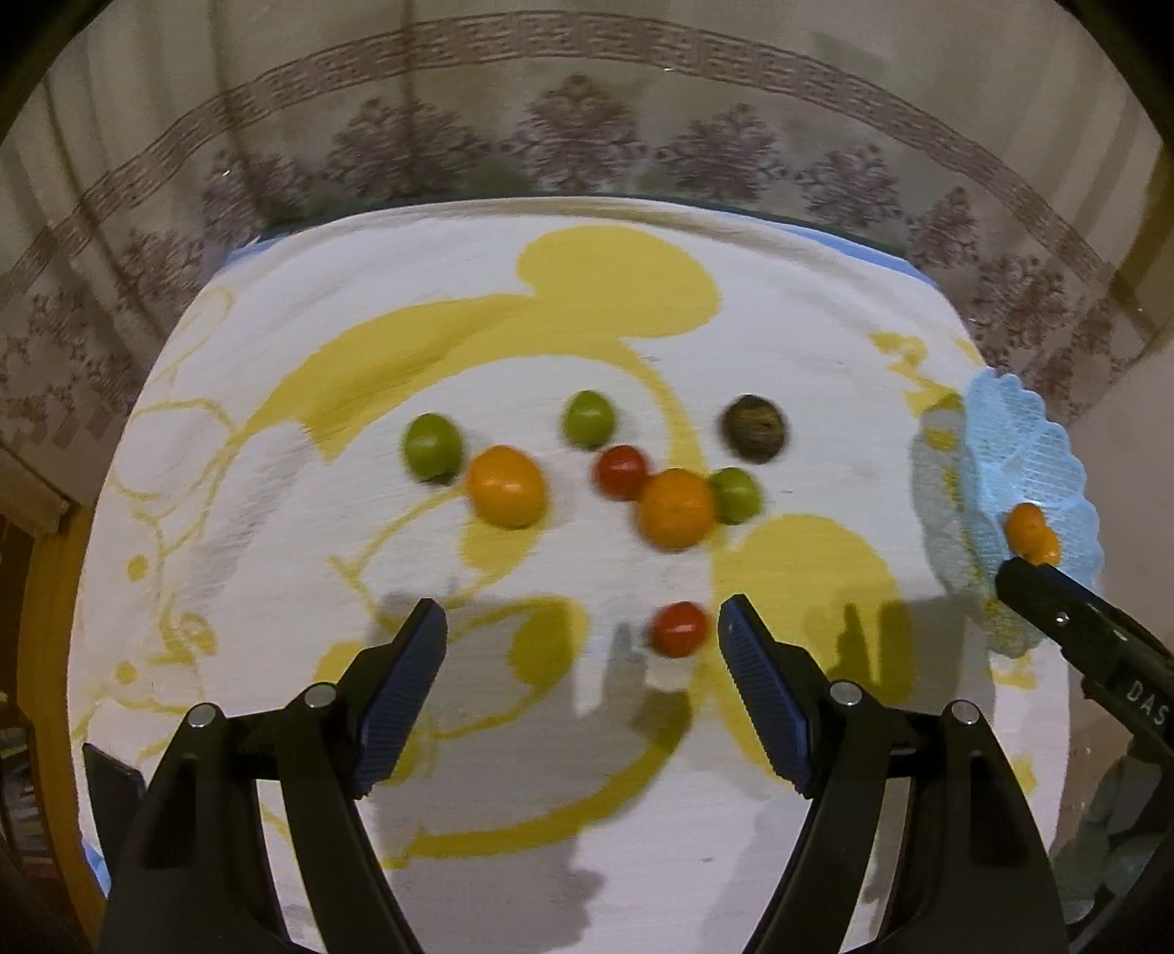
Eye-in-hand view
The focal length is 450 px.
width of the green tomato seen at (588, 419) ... 3 cm
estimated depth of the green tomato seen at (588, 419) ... 23 cm
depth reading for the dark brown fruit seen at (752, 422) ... 24 cm
